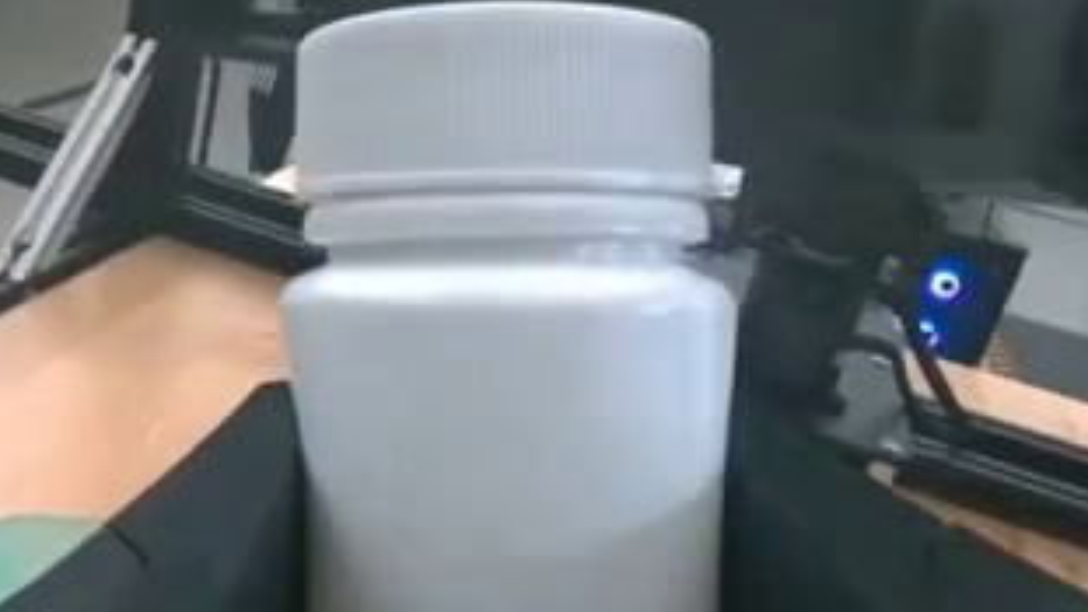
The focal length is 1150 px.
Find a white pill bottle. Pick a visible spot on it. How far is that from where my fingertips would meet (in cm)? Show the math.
Where the fingertips would meet: at (495, 459), depth ≈ 10.9 cm
White pill bottle: at (512, 403), depth ≈ 8.3 cm
Forward = object depth - fingertip depth = 8.3 - 10.9 = -2.6 cm
Right of the fingertips ≈ -0.1 cm
Down from the fingertips ≈ -0.8 cm
Straight-line distance = √(forward² + right² + down²) = √((-2.6)² + (-0.1)² + (-0.8)²) = 2.7 cm
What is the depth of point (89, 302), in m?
0.56
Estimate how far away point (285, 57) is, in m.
0.20
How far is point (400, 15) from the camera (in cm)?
8.8
